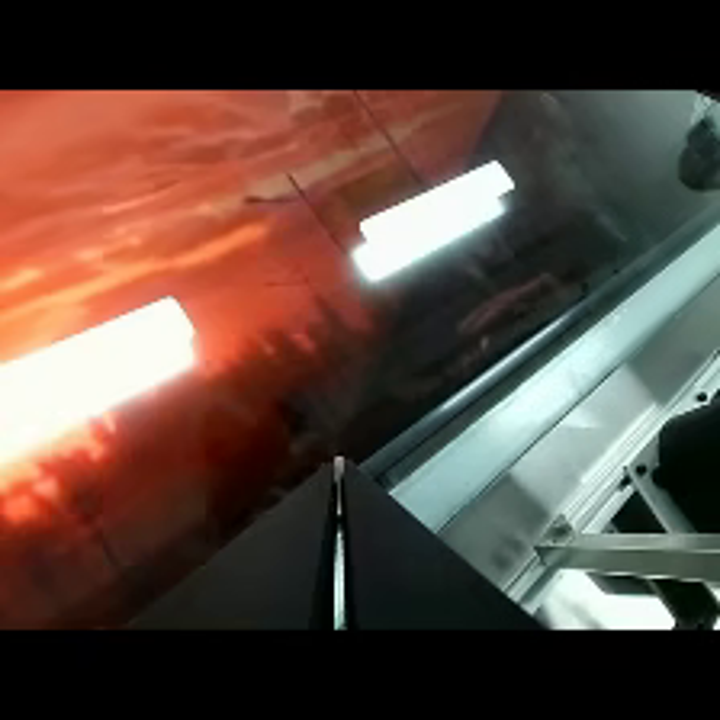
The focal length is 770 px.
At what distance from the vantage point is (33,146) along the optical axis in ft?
1.466

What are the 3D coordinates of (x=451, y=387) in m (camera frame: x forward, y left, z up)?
(0.569, -0.085, -0.011)

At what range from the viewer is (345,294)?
541 millimetres

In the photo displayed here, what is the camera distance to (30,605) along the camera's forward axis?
363mm

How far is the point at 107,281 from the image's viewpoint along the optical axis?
0.444 m

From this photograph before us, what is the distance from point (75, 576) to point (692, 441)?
17.78 inches

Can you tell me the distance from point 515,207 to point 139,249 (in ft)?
1.184

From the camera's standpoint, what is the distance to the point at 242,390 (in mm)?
469

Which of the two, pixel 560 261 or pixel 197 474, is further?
pixel 560 261

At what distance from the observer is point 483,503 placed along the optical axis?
1.728 ft

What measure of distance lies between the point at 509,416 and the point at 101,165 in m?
0.328

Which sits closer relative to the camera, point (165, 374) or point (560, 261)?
point (165, 374)

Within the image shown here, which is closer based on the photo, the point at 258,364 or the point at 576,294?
the point at 258,364

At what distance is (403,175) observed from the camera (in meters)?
0.616

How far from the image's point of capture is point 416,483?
49.9cm

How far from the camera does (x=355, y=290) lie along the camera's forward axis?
547 millimetres

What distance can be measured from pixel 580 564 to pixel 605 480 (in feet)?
0.403

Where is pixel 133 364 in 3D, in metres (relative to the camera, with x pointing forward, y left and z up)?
(0.435, 0.114, 0.004)

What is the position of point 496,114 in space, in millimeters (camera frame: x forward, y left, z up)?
(713, -149, 239)

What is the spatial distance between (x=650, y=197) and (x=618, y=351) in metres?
0.233

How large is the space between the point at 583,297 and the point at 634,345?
0.204ft
